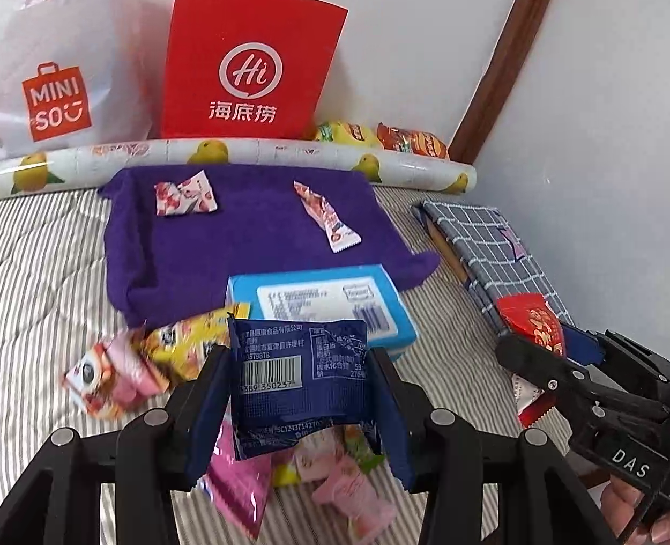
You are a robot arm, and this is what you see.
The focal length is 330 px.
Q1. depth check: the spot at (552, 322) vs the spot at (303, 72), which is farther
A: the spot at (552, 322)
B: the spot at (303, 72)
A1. B: the spot at (303, 72)

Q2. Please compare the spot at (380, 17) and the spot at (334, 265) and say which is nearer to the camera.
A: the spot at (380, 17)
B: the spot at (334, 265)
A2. B: the spot at (334, 265)

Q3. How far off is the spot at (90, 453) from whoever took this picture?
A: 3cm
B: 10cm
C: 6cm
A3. C: 6cm

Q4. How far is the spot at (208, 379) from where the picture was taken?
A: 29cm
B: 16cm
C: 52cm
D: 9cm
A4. D: 9cm

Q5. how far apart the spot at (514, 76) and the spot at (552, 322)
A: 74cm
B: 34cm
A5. A: 74cm

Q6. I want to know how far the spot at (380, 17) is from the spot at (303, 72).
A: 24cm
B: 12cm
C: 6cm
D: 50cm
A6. A: 24cm

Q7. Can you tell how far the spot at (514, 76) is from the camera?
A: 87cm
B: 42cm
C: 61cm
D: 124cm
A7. C: 61cm

